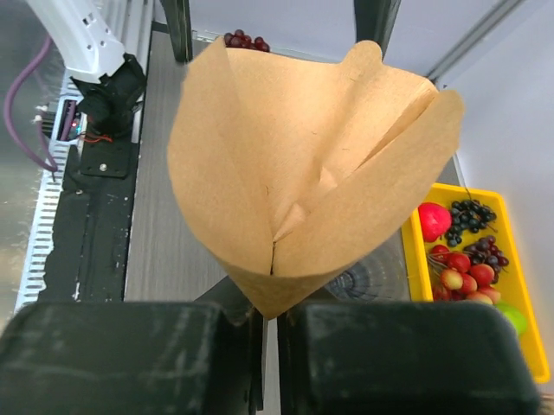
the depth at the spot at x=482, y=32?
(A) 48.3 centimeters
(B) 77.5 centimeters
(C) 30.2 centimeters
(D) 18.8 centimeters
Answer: B
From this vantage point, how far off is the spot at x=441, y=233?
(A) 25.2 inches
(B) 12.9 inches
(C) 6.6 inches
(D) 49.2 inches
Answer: A
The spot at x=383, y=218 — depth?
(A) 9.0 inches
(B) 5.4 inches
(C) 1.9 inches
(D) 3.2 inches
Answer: D
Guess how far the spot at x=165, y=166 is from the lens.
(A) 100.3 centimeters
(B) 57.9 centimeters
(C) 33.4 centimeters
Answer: B
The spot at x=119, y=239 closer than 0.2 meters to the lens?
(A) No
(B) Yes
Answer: A
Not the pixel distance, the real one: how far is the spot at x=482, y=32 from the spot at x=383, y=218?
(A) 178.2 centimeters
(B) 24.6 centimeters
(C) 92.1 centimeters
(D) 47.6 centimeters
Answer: C
